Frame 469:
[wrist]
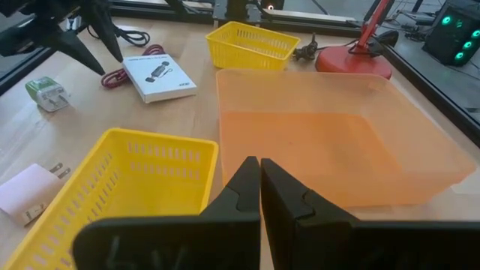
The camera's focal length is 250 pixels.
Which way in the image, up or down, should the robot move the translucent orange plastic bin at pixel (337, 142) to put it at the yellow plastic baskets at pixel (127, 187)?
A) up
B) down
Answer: B)
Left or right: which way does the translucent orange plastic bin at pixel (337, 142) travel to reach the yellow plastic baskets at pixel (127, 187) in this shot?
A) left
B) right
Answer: A)
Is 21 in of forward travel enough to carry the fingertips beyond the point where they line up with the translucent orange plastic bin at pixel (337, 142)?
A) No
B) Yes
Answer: B)
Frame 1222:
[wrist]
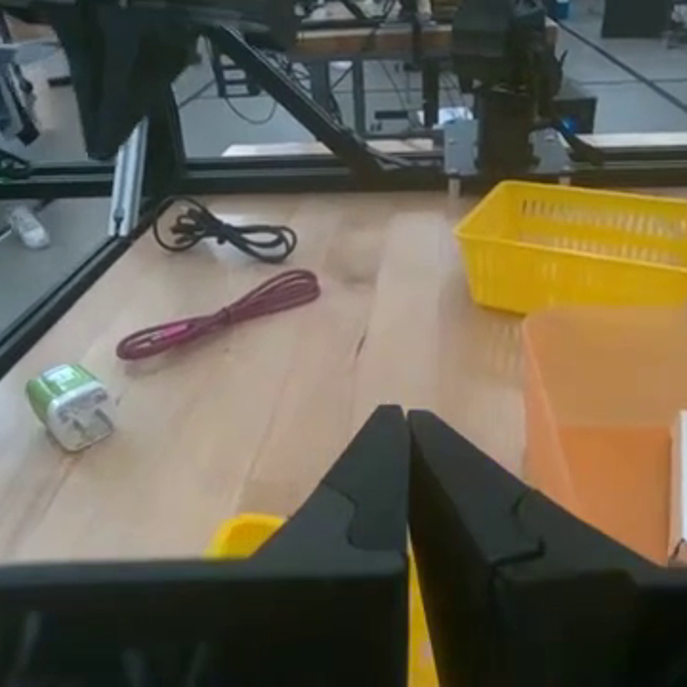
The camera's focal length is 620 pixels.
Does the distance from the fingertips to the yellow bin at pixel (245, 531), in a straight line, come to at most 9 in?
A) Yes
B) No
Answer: A)
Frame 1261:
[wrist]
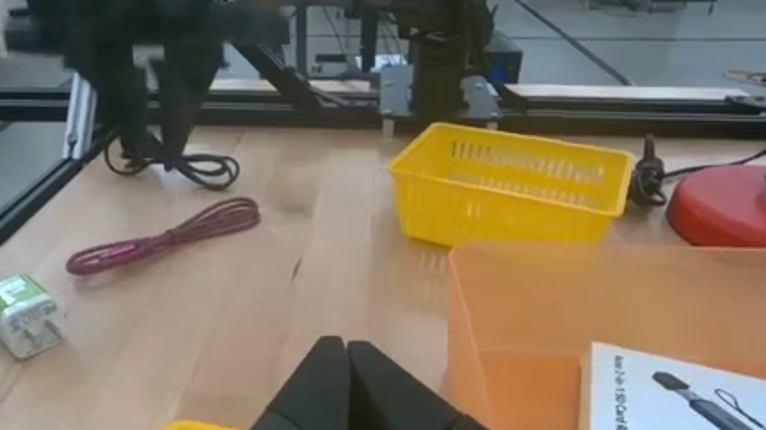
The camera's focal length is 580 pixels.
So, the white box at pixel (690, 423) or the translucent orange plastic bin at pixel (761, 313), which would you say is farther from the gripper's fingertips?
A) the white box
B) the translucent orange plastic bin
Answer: B)
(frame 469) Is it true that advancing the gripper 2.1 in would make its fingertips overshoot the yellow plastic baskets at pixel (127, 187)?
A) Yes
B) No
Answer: B)
